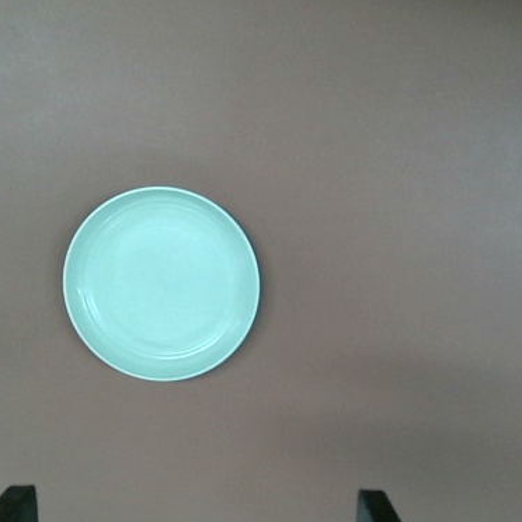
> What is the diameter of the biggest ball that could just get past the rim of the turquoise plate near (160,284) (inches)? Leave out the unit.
7.4
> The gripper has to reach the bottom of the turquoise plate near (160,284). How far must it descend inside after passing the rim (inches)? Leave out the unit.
0.7
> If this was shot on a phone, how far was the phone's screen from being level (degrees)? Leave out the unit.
7
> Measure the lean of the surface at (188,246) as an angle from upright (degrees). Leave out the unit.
87
